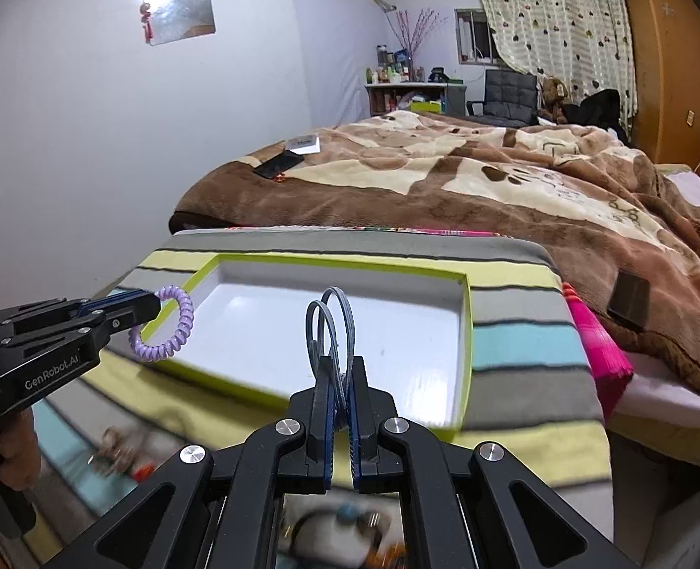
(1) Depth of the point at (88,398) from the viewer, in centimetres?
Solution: That's 21.0 centimetres.
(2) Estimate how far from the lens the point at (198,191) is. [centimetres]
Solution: I'd estimate 79.0 centimetres.
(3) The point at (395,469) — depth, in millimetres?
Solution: 67 millimetres or so.
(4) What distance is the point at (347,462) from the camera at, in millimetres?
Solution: Approximately 172 millimetres.
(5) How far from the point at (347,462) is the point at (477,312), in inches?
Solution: About 7.0 inches apart.
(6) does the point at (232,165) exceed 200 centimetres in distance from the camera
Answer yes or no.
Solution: no
